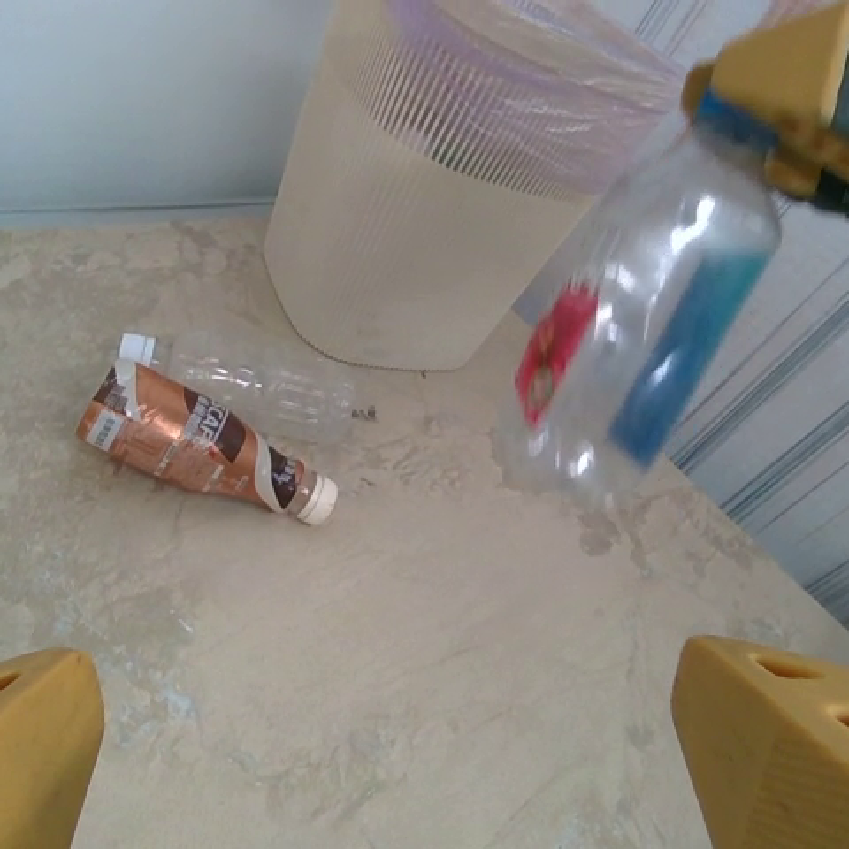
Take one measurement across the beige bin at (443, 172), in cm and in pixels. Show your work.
True size: about 23.6 cm
Opposite edges: (319, 67), (551, 253)
Size in pixels = sqrt((551 - 319)^2 + (253 - 67)^2) = 297 px
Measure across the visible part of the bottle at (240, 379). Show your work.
True size: about 16.1 cm
Opposite edges: (121, 347), (352, 410)
Size in pixels = sqrt((352 - 121)^2 + (410 - 347)^2) = 239 px
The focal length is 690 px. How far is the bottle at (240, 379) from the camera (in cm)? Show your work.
Depth = focal length * true size / size in pixels = 690 * 16.1 / 239 = 46.5 cm
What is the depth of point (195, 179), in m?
0.757
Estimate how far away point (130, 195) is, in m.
0.719
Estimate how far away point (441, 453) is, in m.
0.579
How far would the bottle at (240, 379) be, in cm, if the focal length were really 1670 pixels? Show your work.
Depth = focal length * true size / size in pixels = 1670 * 16.1 / 239 = 112.5 cm
